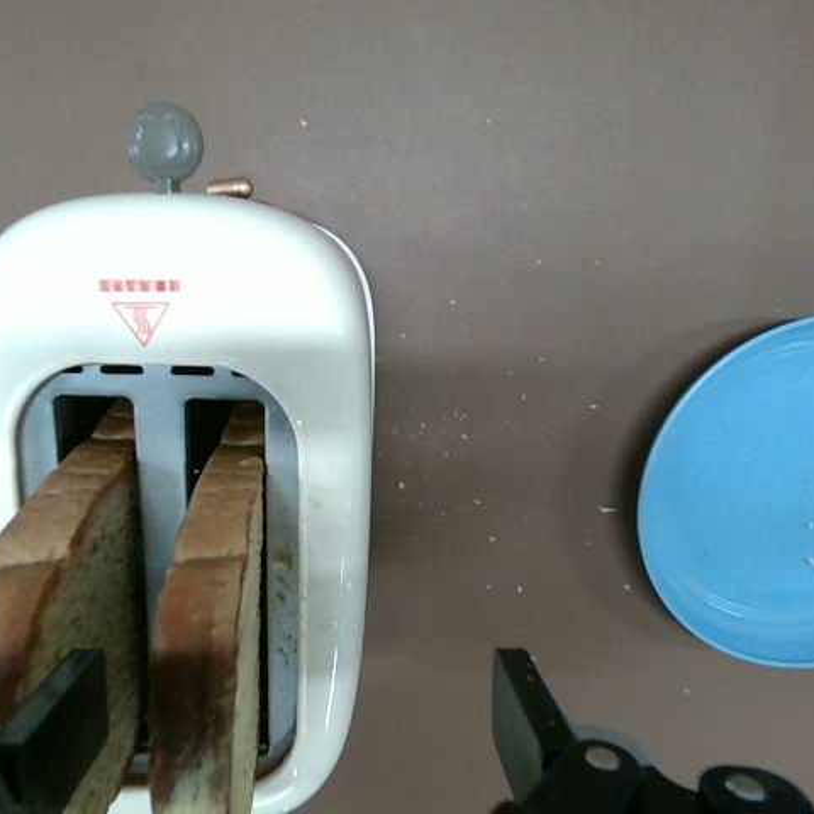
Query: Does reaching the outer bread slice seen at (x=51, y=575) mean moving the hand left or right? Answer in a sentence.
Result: In this image, the outer bread slice seen at (x=51, y=575) sits on the gripper's left.
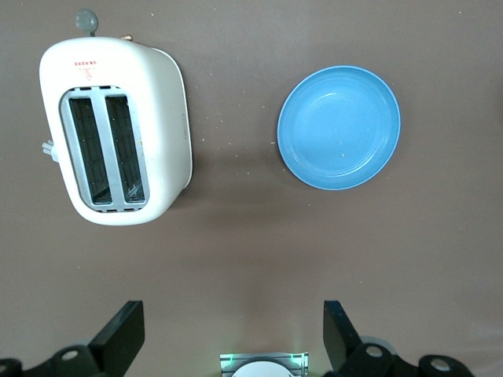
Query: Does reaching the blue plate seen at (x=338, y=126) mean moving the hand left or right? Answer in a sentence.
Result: In this image, the blue plate seen at (x=338, y=126) sits on the gripper's right.
